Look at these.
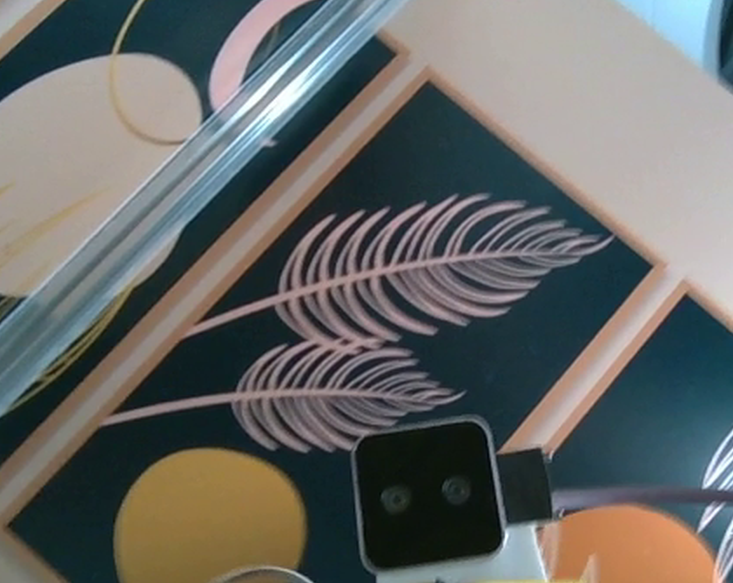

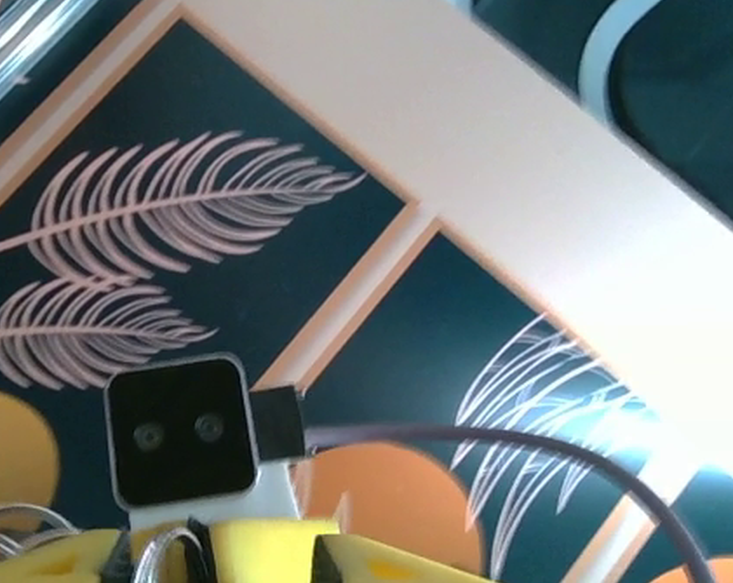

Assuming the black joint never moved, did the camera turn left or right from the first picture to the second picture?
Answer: Right
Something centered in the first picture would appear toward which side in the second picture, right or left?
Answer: Left
